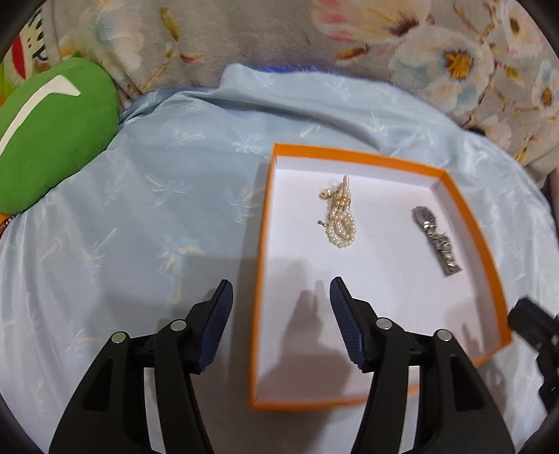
Q: I want to know how far the spot at pixel (253, 113) is from the camera. Report lengths in inches.
A: 10in.
Q: What distance is the spot at pixel (257, 390) from the camera at in inches?
A: 4in.
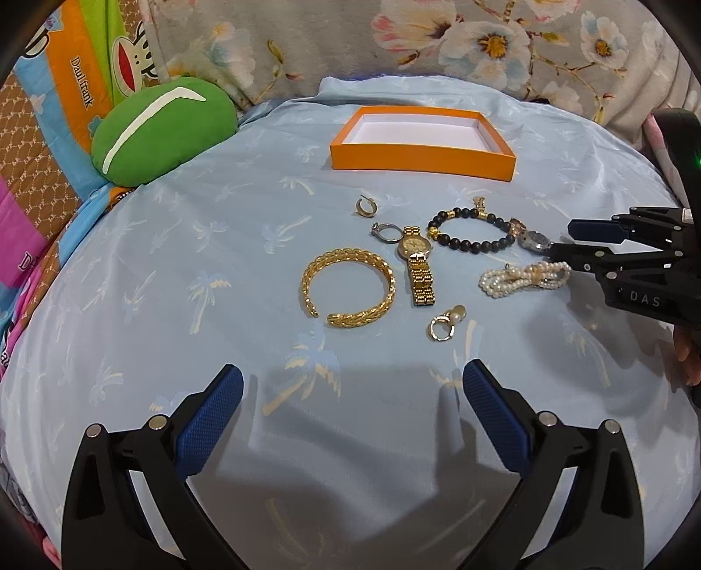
Q: I want to know how far the spot at pixel (188, 399) is from the camera. Report lengths in inches.
A: 3in.
Q: What distance is the spot at pixel (439, 280) from the camera at in inches?
A: 7in.
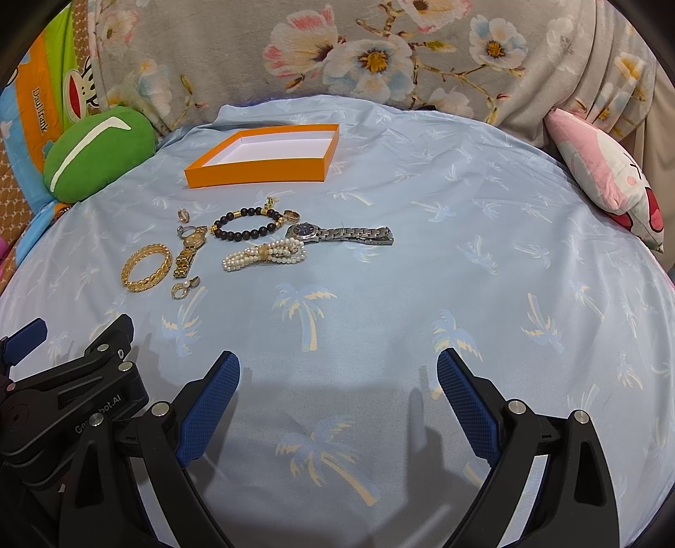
Q: I want to know how far the spot at pixel (344, 336) is from the camera. Report lengths in inches.
A: 6in.
Q: What distance is the spot at pixel (437, 424) from the camera at in inches?
A: 5in.
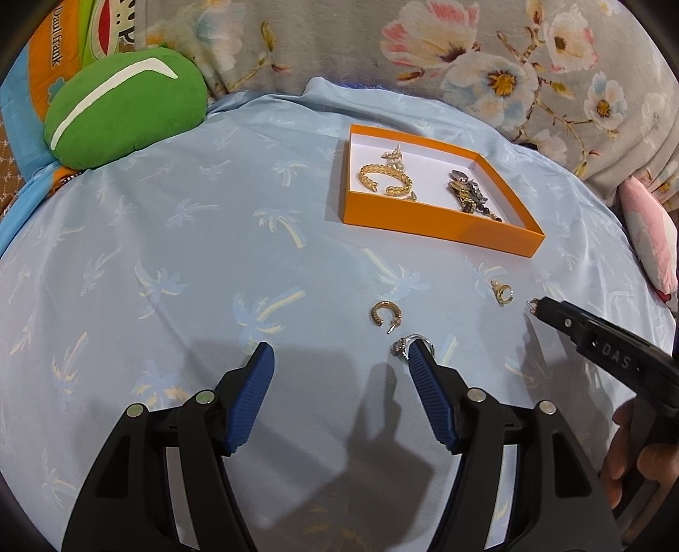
Q: I want to know how far the spot at pixel (542, 225) is from the camera. Report lengths in inches.
A: 11in.
Q: What distance is the spot at pixel (394, 78) from the camera at in inches?
A: 16in.
